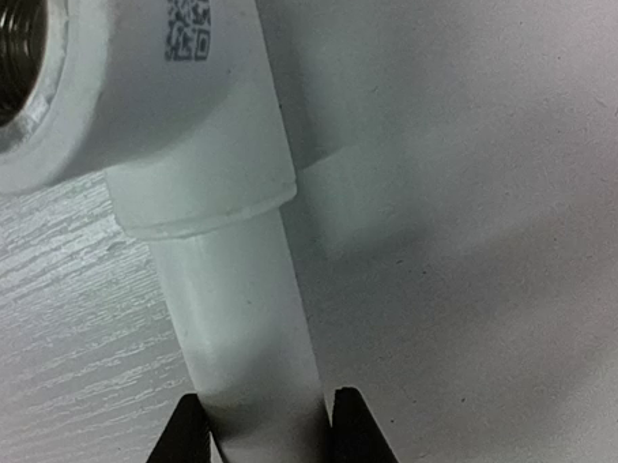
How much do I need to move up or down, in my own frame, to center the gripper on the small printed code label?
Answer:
Up: 8.0 centimetres
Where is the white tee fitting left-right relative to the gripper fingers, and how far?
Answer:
Left: 1.9 centimetres
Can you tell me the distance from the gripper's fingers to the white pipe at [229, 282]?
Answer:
3.8 centimetres
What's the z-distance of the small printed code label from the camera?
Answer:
5.2 centimetres
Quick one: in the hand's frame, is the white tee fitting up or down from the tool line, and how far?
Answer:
Up: 8.1 centimetres
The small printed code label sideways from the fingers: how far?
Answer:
Left: 1.2 centimetres
